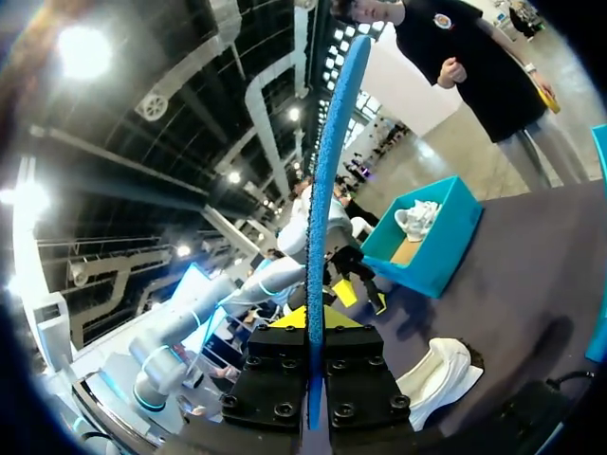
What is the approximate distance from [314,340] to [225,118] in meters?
6.150

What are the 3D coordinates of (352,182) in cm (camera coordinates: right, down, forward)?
(137.1, -195.2, 744.8)

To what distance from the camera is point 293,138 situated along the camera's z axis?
24.760ft

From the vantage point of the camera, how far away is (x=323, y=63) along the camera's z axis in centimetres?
519.8

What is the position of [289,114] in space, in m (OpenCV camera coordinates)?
(-1.055, -4.642, 6.762)

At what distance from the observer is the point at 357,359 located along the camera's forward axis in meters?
0.069

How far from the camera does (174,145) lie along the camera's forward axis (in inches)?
147.34

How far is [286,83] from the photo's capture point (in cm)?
519.7

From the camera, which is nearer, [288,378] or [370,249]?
[288,378]

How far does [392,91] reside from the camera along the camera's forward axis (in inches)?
171.94

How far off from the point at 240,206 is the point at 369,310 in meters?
7.818

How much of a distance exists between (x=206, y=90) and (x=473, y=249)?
5.328 metres

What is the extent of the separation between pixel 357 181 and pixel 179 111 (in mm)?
6388

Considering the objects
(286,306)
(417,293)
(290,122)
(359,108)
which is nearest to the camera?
(417,293)

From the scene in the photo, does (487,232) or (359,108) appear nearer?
(487,232)

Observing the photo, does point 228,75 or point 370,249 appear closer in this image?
point 370,249

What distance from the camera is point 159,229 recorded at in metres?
4.995

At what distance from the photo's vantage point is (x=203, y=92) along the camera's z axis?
3213mm

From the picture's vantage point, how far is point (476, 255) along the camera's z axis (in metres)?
0.371

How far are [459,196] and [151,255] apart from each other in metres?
7.633

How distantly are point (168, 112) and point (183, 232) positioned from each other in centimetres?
465.1

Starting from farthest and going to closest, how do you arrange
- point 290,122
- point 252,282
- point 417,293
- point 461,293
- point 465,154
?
point 290,122
point 465,154
point 252,282
point 417,293
point 461,293

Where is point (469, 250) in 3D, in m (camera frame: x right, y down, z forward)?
(0.394, 0.045, 0.402)
